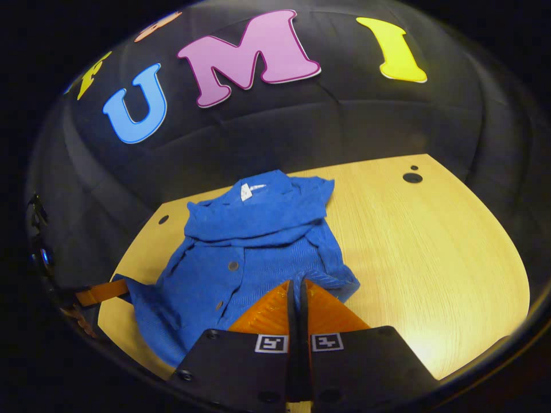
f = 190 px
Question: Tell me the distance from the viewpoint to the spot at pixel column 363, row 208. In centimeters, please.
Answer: Approximately 35.5 cm.

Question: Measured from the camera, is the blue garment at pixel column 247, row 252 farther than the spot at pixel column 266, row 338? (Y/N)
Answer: Y

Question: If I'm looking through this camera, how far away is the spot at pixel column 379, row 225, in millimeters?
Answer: 305 mm or so.

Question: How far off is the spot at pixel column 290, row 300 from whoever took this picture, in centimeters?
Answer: About 10.9 cm from the camera.

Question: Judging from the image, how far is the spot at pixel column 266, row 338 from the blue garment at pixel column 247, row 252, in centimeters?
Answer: Estimated: 29.9 cm.

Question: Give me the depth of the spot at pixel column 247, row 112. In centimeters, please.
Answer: It's 44.7 cm away.

